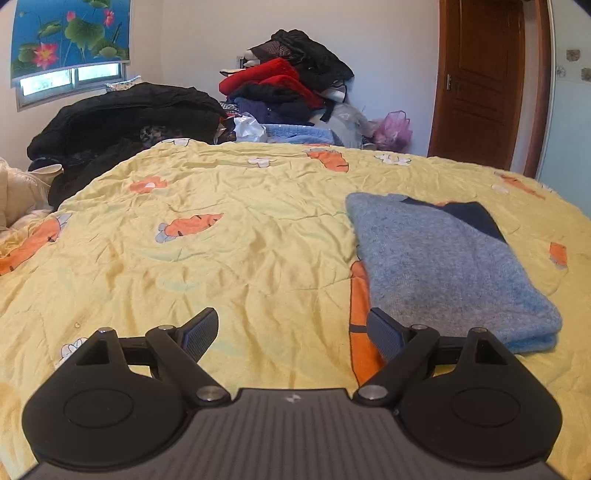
In this image, the depth of the folded blue-grey knit sweater at (447, 262) is roughly 230 mm.
The real-world distance between the yellow carrot-print bedspread at (229, 236) and the folded blue-grey knit sweater at (447, 262) is approximately 239 mm.
The camera is separated from the wooden door at (484, 81) by 1665 mm.
